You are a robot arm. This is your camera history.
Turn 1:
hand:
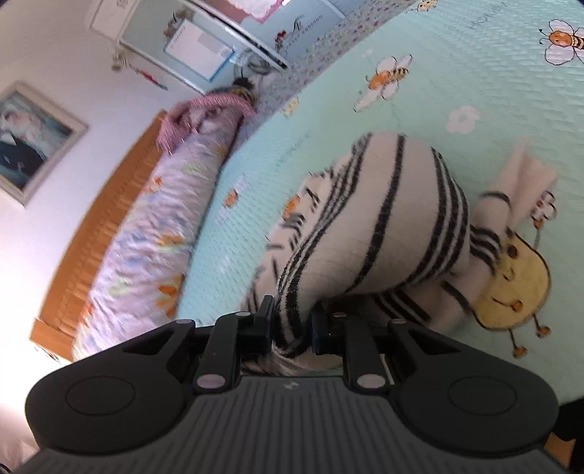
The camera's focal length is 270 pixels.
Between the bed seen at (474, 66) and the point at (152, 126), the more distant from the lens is the point at (152, 126).
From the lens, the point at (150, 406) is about 4.6 centimeters away.
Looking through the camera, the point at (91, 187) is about 130.6 centimeters away.
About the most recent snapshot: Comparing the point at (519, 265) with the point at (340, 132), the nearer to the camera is the point at (519, 265).
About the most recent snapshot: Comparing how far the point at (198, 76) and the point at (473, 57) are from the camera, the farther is the point at (198, 76).
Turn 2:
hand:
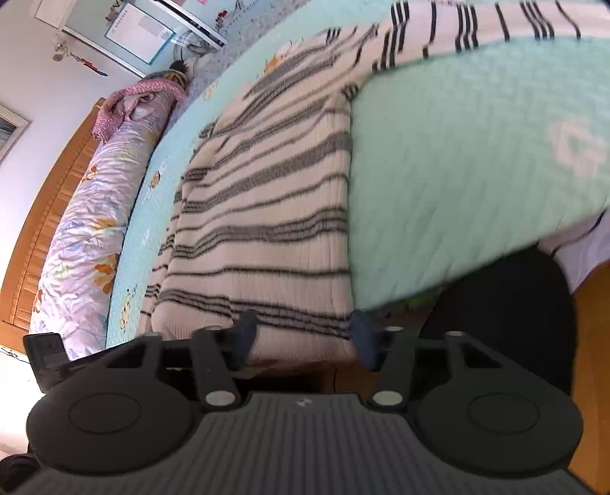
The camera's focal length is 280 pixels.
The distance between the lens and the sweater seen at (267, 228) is 29.0 centimeters.
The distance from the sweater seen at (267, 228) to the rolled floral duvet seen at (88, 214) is 93.9 centimeters.
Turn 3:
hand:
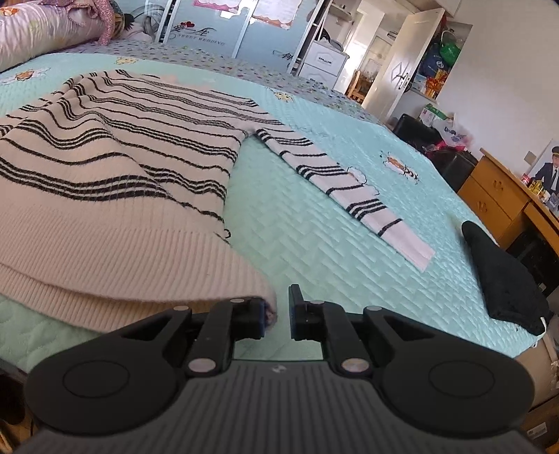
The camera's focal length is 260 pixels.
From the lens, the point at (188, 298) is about 11.9 centimeters away.
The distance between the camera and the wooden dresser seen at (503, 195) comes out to 99.7 centimeters.
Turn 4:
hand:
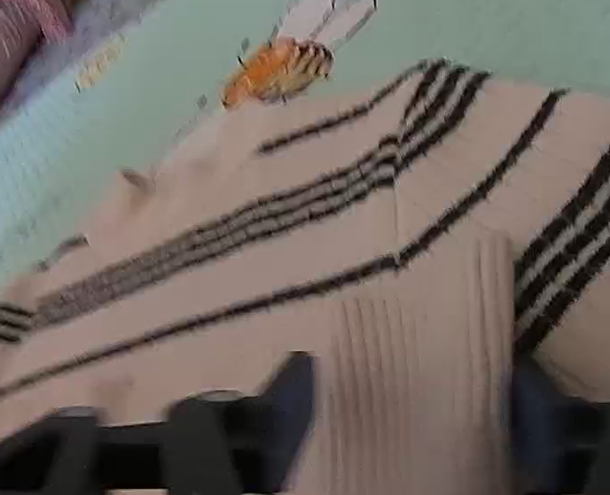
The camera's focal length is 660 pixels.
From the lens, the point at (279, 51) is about 43.7 centimeters away.
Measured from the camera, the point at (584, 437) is 8.7 centimeters away.
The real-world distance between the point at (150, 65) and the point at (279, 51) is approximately 24.2 centimeters.
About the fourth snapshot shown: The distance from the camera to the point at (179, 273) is 29.4 centimeters.
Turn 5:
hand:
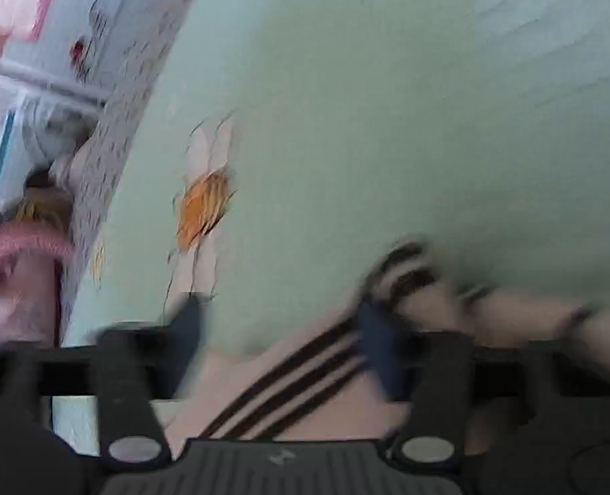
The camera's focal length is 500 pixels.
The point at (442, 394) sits 7.3 centimeters from the camera.
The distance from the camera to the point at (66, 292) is 120.2 centimeters.
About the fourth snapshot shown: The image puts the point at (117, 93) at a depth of 64.5 centimeters.
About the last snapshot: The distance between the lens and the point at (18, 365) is 7.5 centimeters.
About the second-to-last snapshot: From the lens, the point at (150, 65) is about 63.0 centimeters away.
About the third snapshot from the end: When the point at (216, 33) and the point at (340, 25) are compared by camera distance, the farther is the point at (340, 25).
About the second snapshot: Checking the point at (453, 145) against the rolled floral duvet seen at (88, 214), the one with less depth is the point at (453, 145).
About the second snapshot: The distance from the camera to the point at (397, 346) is 8.3 centimeters.
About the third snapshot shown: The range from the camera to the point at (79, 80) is 32.9 centimeters.
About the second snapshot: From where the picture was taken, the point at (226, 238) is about 33.4 centimeters away.
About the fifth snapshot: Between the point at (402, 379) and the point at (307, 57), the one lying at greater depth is the point at (307, 57).
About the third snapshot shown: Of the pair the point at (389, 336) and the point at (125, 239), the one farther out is the point at (125, 239).
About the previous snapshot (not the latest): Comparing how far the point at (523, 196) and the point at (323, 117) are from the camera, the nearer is the point at (523, 196).
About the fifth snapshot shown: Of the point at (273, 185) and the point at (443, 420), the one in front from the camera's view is the point at (443, 420).
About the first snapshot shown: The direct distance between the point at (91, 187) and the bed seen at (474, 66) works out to 182.4 centimeters.
